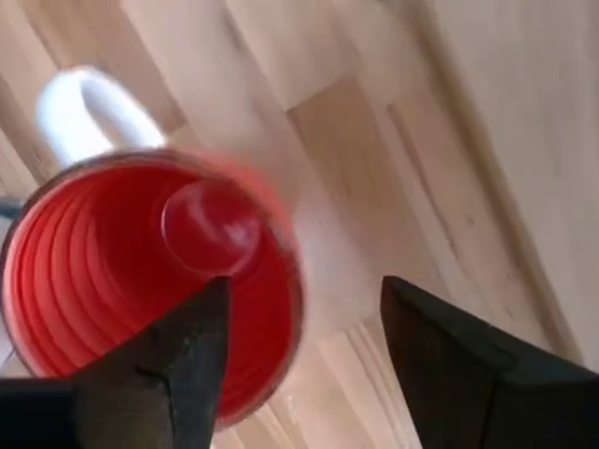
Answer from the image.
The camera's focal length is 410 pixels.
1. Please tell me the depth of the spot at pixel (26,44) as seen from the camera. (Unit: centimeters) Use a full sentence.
The spot at pixel (26,44) is at a depth of 19.1 cm.
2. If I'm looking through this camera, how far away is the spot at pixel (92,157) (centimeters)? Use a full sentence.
Relative to the camera, the spot at pixel (92,157) sits at a depth of 10.1 cm.
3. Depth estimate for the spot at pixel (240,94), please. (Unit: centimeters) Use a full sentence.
The camera sees the spot at pixel (240,94) at a depth of 19.9 cm.
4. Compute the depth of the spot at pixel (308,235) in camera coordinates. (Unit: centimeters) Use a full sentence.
From the viewpoint of this photo, the spot at pixel (308,235) is 21.5 cm away.
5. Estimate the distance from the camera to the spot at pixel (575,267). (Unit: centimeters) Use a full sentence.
The estimated depth of the spot at pixel (575,267) from the camera is 17.4 cm.
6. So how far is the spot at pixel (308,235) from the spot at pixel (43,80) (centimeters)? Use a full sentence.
A string stretched from the spot at pixel (308,235) to the spot at pixel (43,80) would measure 15.7 cm.
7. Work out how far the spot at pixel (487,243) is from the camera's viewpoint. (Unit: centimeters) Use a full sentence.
Relative to the camera, the spot at pixel (487,243) sits at a depth of 21.7 cm.
